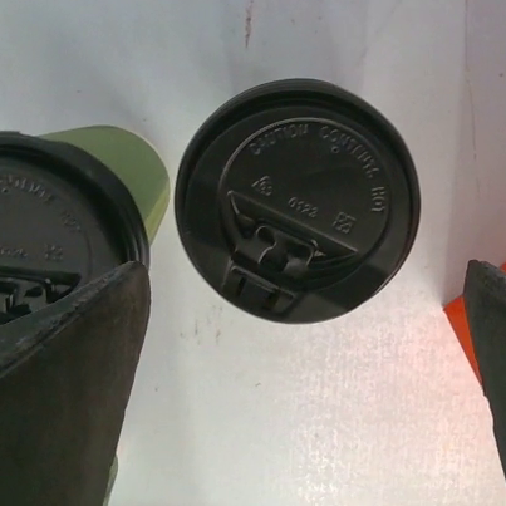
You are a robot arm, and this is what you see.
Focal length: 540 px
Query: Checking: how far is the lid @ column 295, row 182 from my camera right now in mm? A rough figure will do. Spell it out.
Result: one hundred eighty-three millimetres
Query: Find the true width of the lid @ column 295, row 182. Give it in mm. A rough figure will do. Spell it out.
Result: eighty-three millimetres
